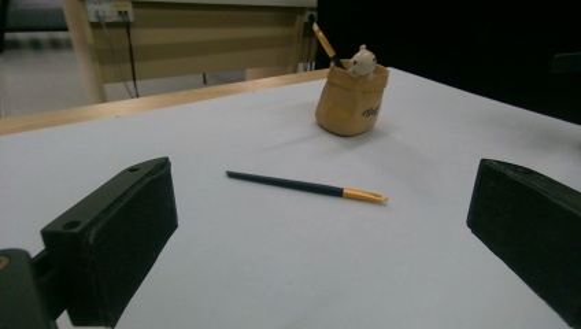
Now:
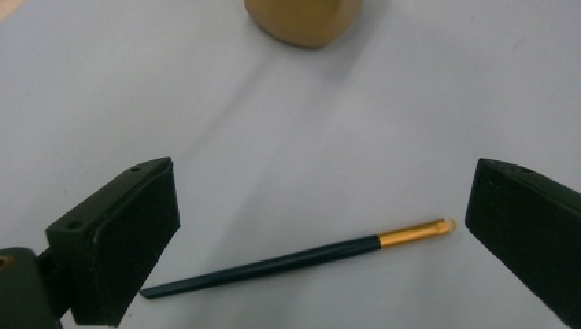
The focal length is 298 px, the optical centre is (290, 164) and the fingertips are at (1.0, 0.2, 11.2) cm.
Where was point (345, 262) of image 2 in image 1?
[322, 197]
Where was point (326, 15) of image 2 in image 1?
[348, 117]
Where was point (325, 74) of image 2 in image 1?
[344, 145]
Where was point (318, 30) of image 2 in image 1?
[345, 125]
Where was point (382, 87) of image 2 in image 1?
[372, 155]
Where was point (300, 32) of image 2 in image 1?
[336, 124]
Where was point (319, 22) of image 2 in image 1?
[346, 121]
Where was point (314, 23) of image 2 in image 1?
[344, 121]
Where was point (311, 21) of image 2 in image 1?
[343, 120]
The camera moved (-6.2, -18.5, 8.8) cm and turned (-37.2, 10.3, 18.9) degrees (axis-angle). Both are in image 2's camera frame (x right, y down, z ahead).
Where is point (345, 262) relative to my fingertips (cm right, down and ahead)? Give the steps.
Same point in image 1: (322, 197)
Lens distortion: small
With the camera's turn undone = (322, 197) rotated by (37.2, -10.3, -18.9) degrees = (242, -16)
Disparity in y = -16 - 262 = -278 px
Pixels from centre = -16 - 164 = -180 px
Depth = (focal length × move down - pixels from centre × move ahead) / disparity = (298 × (-18.5) - (-180) × 8.8) / (-278) = (-5513 - (-1584)) / (-278) = -3929 / (-278) = 14.1 cm
Right of the camera = (x - centre x) × depth / focal length = (345 - 290) × 14.1 / 298 = 2.6 cm
Down from the camera = (y - centre y) × depth / focal length = (262 - 164) × 14.1 / 298 = 4.6 cm
Offset = (right, down, depth) - fingertips = (2.6, 4.6, 14.1) - (1.0, 0.2, 11.2) = (1.6, 4.4, 2.9) cm
If I closed now, would that point be between the fingertips? no
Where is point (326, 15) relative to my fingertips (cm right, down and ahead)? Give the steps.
Same point in image 1: (348, 117)
Lens distortion: small
With the camera's turn undone = (348, 117) rotated by (37.2, -10.3, -18.9) degrees = (238, -156)
Disparity in y = -156 - 15 = -171 px
Pixels from centre = -156 - 164 = -320 px
Depth = (focal length × move down - pixels from centre × move ahead) / disparity = (298 × (-18.5) - (-320) × 8.8) / (-171) = (-5513 - (-2816)) / (-171) = -2697 / (-171) = 15.8 cm
Right of the camera = (x - centre x) × depth / focal length = (326 - 290) × 15.8 / 298 = 1.9 cm
Down from the camera = (y - centre y) × depth / focal length = (15 - 164) × 15.8 / 298 = -7.9 cm
Offset = (right, down, depth) - fingertips = (1.9, -7.9, 15.8) - (1.0, 0.2, 11.2) = (0.9, -8.1, 4.6) cm
If I closed now, would that point be between the fingertips? no
